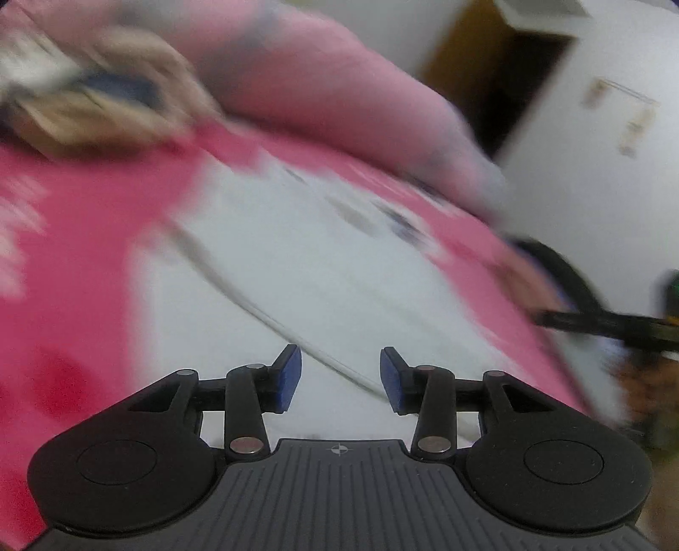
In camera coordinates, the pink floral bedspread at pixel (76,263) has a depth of 18.8 centimetres.
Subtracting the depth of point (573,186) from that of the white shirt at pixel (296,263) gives -105.9 centimetres.
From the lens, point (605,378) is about 45.6 centimetres away.
